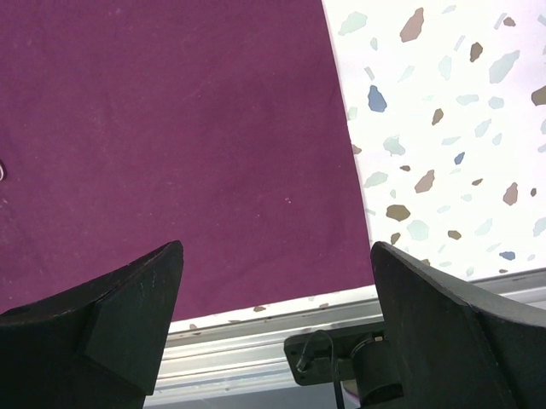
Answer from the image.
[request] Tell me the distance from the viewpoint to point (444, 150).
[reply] About 26.7 cm.
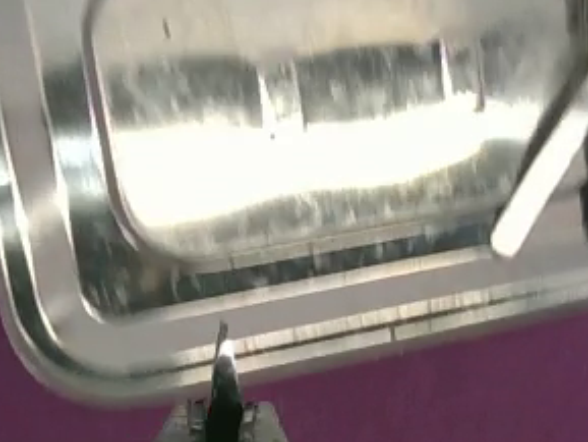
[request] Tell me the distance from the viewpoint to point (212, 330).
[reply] About 24.4 cm.
